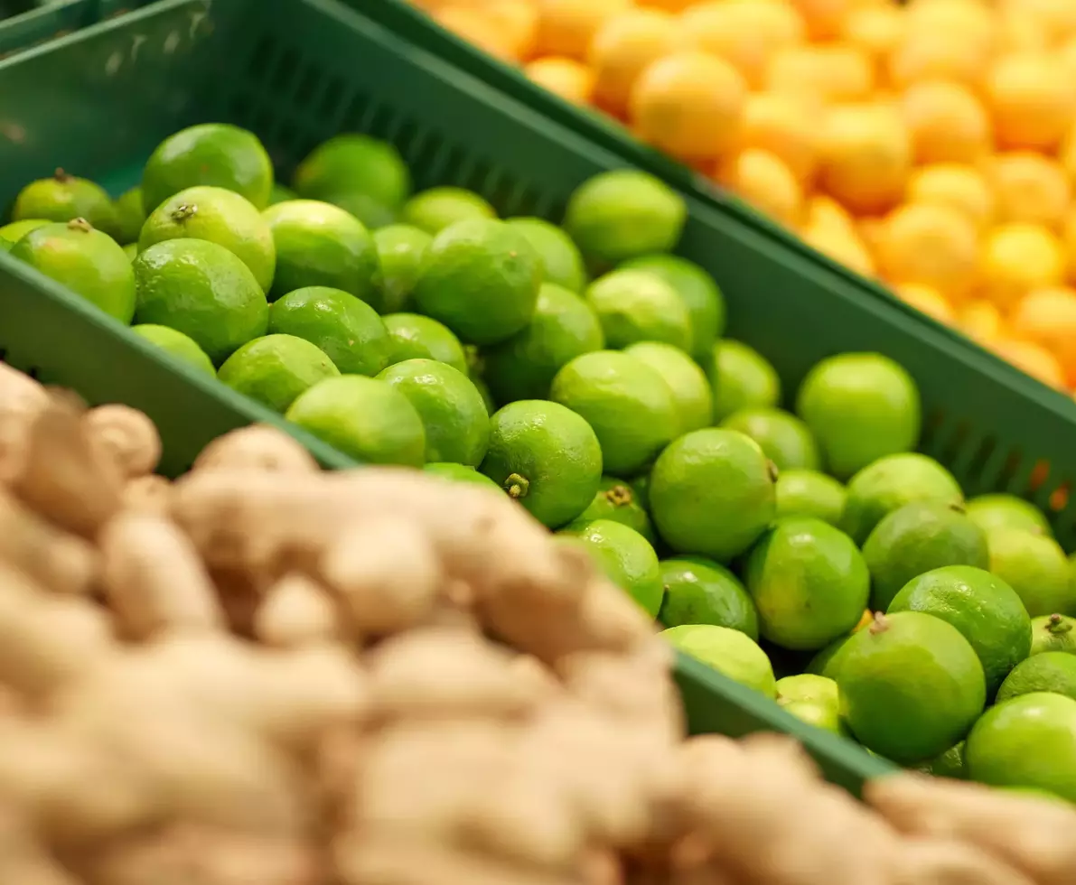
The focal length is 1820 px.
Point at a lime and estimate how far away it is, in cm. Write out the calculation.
Position in the image: (911, 686)
Edge pixels: (888, 615), (930, 756)
Size in pixels = √((930 − 888)² + (756 − 615)²) = 147 px
Real size ≈ 5.7 cm
Depth = focal length × real size ÷ size in pixels = 1820 × 5.7 ÷ 147 = 70.6 cm
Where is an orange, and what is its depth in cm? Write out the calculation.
Position in the image: (688, 105)
Edge pixels: (630, 107), (743, 101)
Size in pixels = √((743 − 630)² + (107 − 101)²) = 113 px
Real size ≈ 6.2 cm
Depth = focal length × real size ÷ size in pixels = 1820 × 6.2 ÷ 113 = 99.9 cm
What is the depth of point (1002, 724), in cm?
69.0
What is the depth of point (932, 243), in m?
1.019
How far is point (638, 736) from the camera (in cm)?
54.2
